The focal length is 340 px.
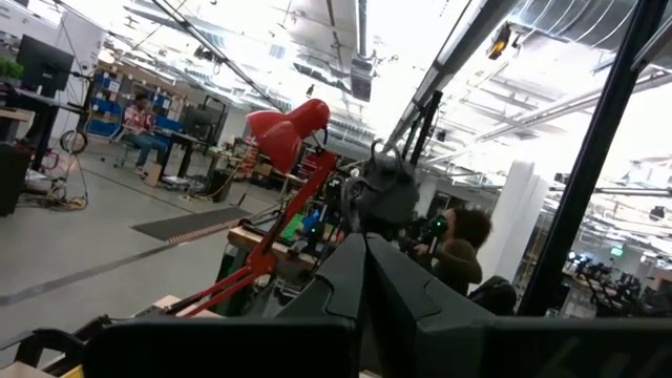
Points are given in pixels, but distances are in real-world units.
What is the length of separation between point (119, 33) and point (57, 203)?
112.22 inches

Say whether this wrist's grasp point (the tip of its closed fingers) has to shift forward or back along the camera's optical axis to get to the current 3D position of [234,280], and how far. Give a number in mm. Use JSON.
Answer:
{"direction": "forward", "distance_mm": 526}

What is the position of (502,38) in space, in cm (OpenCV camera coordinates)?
(142.0, -132.6, 291.2)

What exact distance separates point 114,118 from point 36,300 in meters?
3.84

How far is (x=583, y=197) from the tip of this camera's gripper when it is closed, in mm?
650

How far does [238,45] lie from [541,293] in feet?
18.27

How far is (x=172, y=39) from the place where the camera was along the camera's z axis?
511.6 centimetres

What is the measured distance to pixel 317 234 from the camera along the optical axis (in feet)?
6.35

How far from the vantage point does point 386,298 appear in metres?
0.08

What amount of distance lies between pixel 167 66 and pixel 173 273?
374.1 cm

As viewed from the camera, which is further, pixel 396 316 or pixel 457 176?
pixel 457 176

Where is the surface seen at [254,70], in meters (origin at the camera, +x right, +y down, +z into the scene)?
(-1.308, -1.894, 5.311)

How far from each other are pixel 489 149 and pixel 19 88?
5.59 metres

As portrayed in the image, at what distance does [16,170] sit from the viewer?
9.353 ft

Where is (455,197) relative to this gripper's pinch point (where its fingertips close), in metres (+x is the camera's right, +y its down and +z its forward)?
(1.780, 0.075, 5.085)

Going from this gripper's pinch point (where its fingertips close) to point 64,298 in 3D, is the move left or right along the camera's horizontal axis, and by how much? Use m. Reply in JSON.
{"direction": "left", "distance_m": 1.731}

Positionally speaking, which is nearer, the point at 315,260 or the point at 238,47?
the point at 315,260

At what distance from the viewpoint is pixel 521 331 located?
3.5 cm

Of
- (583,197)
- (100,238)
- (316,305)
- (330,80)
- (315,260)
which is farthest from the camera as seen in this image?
(330,80)

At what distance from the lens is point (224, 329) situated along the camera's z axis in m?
0.03

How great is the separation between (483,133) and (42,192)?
17.467ft

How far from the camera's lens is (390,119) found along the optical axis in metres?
5.13

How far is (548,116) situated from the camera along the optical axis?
12.456 feet

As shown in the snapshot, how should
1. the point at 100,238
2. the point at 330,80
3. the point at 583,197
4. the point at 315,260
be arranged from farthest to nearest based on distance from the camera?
1. the point at 330,80
2. the point at 100,238
3. the point at 315,260
4. the point at 583,197

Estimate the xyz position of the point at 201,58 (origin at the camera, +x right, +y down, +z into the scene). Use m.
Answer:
(-2.118, -2.063, 5.222)

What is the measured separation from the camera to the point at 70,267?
97.20 inches

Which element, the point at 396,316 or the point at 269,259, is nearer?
the point at 396,316
